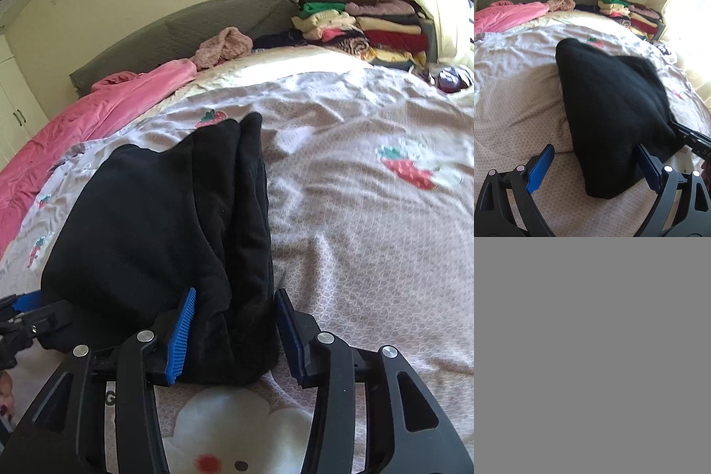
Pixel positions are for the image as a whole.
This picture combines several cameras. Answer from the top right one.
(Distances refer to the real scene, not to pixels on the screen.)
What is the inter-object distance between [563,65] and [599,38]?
0.944 ft

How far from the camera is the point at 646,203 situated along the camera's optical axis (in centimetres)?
10.6

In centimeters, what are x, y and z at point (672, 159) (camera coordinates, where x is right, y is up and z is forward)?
(14.2, -7.4, 15.3)

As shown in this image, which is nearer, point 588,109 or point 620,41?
point 588,109

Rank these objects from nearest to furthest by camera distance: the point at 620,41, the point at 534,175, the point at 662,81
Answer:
the point at 534,175
the point at 662,81
the point at 620,41

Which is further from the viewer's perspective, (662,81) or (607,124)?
(662,81)

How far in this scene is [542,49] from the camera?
0.720 ft

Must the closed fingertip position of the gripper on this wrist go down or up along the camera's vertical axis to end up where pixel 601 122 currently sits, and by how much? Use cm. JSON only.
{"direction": "up", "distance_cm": 2.9}

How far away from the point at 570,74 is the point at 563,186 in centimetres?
12.9

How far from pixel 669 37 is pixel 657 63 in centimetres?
146.3

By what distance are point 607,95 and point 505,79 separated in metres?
0.188

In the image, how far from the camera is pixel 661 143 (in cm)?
12.9

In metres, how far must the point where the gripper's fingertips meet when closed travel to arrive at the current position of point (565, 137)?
0.037

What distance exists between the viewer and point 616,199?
104 millimetres

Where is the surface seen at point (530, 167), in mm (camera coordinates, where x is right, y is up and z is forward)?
(-48, -38, 72)

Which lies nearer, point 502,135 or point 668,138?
point 502,135

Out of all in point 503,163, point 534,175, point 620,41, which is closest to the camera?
point 534,175

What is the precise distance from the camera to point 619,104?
0.114 meters

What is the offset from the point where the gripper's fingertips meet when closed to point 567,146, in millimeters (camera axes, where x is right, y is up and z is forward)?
(-32, -2, 1)

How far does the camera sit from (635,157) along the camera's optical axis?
10.4 cm

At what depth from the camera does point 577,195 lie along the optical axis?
10.2 centimetres

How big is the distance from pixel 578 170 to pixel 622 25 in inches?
63.99

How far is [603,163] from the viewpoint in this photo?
0.309 feet

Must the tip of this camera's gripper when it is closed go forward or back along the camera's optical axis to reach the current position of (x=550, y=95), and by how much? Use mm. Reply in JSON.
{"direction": "forward", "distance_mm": 33}

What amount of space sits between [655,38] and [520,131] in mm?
1979

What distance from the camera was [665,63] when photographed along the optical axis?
0.418 m

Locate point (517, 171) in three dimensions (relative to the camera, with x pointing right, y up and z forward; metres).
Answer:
(-0.054, -0.039, 0.062)
